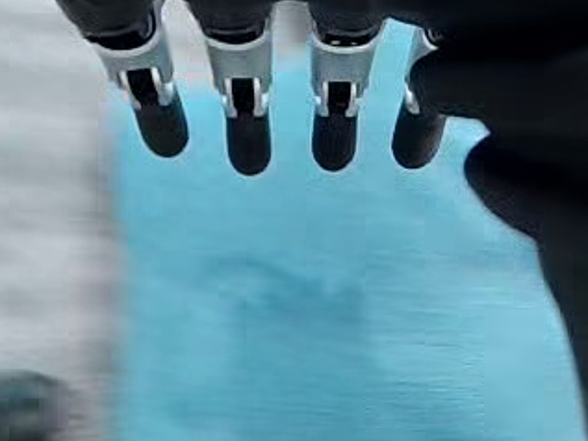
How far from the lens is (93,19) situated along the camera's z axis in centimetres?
11.6

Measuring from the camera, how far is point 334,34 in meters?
0.152

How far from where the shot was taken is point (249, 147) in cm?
20.0

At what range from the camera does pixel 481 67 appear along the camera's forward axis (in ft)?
0.209

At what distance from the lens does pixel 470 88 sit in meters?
0.067

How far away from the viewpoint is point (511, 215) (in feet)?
0.230

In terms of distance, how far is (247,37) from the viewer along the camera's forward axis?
15.6cm

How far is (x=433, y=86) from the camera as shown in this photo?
0.241 feet

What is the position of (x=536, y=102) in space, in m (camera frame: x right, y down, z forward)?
(0.025, -0.012, 0.058)

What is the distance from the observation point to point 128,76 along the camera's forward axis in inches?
5.94
